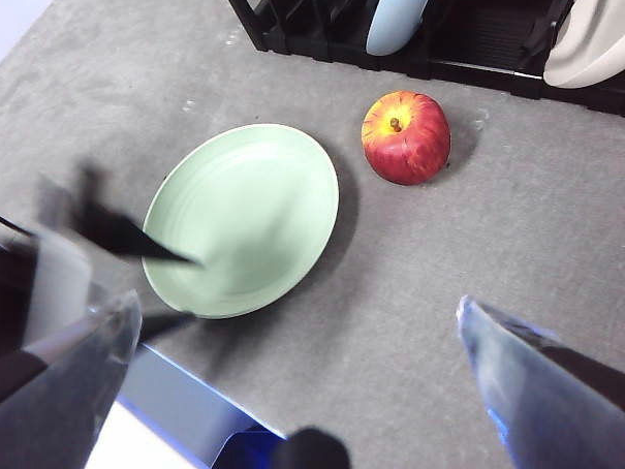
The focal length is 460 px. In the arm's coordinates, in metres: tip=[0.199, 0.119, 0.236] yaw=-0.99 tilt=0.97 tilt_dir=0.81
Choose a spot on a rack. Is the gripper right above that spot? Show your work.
Rack: at (480, 45)
Going straight down, the gripper lands at: (404, 428)
Gap right in the image ≈ 0.110 m
Gap up in the image ≈ 0.321 m
Image right, in the arm's axes = (cos(yaw), sin(yaw)) = (cos(-0.99), sin(-0.99)) = (0.549, -0.836)
Image up, in the arm's axes = (-sin(yaw), cos(yaw)) = (0.836, 0.549)
Move = gap right * image right + gap up * image up = 0.110 * (0.549, -0.836) + 0.321 * (0.836, 0.549) = (0.329, 0.084) m
Goal = tip + move = (0.199, 0.119) + (0.329, 0.084) = (0.528, 0.203) m
Length of the move = sqrt(0.329^2 + 0.084^2) = 0.340 m
Lined up (within 0.02 m)? 0.340 >= 0.02, so no
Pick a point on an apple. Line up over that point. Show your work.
Apple: at (407, 137)
Going straight down, the gripper lands at: (404, 428)
Gap right in the image ≈ 0.034 m
Gap up in the image ≈ 0.190 m
Image right, in the arm's axes = (cos(yaw), sin(yaw)) = (cos(-0.99), sin(-0.99)) = (0.549, -0.836)
Image up, in the arm's axes = (-sin(yaw), cos(yaw)) = (0.836, 0.549)
Move = gap right * image right + gap up * image up = 0.034 * (0.549, -0.836) + 0.190 * (0.836, 0.549) = (0.178, 0.076) m
Goal = tip + move = (0.199, 0.119) + (0.178, 0.076) = (0.377, 0.195) m
Length of the move = sqrt(0.178^2 + 0.076^2) = 0.194 m
Lined up to begin with (within 0.02 m)? 0.194 >= 0.02, so no
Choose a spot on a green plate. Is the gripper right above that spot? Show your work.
Green plate: at (248, 216)
Going straight down, the gripper lands at: (404, 428)
Gap right in the image ≈ -0.127 m
Gap up in the image ≈ 0.192 m
Image right, in the arm's axes = (cos(yaw), sin(yaw)) = (cos(-0.99), sin(-0.99)) = (0.549, -0.836)
Image up, in the arm's axes = (-sin(yaw), cos(yaw)) = (0.836, 0.549)
Move = gap right * image right + gap up * image up = -0.127 * (0.549, -0.836) + 0.192 * (0.836, 0.549) = (0.091, 0.212) m
Goal = tip + move = (0.199, 0.119) + (0.091, 0.212) = (0.290, 0.331) m
Length of the move = sqrt(0.091^2 + 0.212^2) = 0.231 m
Lined up (within 0.02 m)? 0.231 >= 0.02, so no
